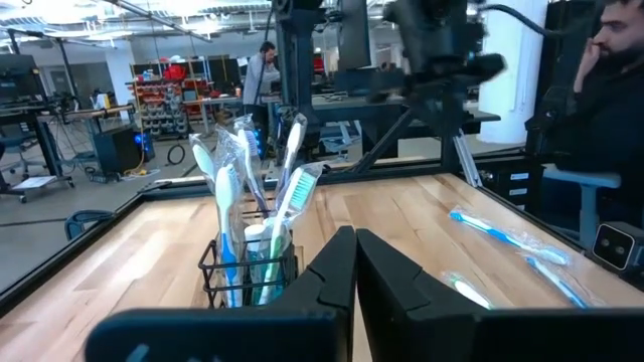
Distance from camera to the point at (31, 302): does it exceed 92cm?
No.
How far into the scene is the point at (448, 256), counting from the camera (cm)?
43.6cm.
Tell me how far into the scene the point at (494, 293) sits, measured from the camera. Report lengths in cm.
36.5cm.
How far back from the lens is the point at (580, 254) (cm)?
42.2cm.
Give an estimate of the distance between the point at (128, 265) and the point at (580, 254). Report lengths in cm.
61.4cm.
The point at (448, 256) and the point at (77, 242): distance (cm)?
55.8cm.
Check which of the point at (202, 221) and the point at (128, 265) is farther from the camera.
The point at (202, 221).
